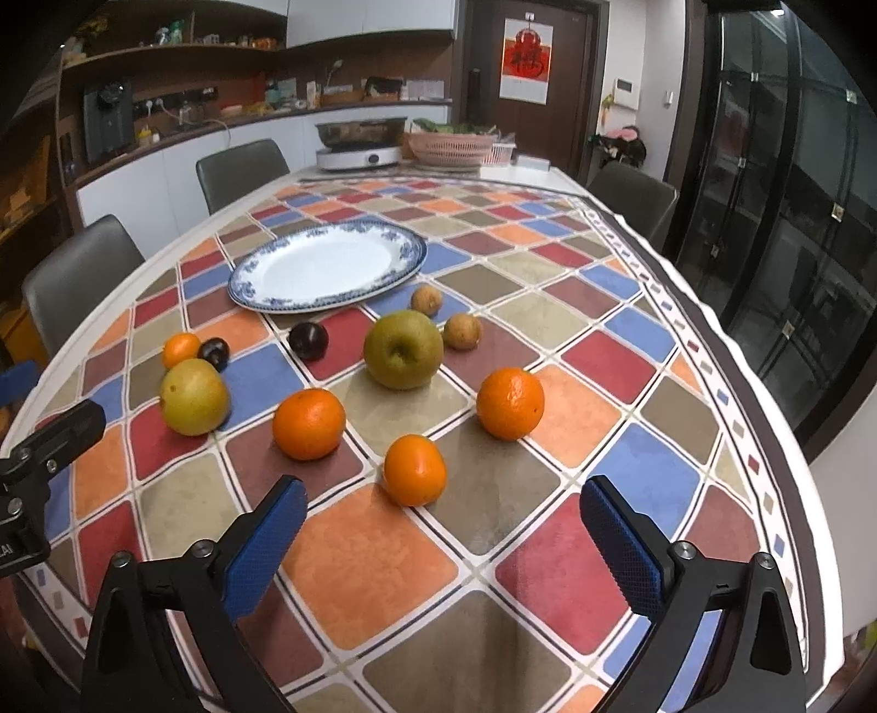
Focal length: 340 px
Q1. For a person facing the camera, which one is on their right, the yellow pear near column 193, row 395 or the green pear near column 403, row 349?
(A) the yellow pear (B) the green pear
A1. A

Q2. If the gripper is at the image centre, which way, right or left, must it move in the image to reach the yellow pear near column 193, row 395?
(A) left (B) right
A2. A

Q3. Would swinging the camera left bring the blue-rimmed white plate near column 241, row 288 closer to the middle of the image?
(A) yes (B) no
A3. A

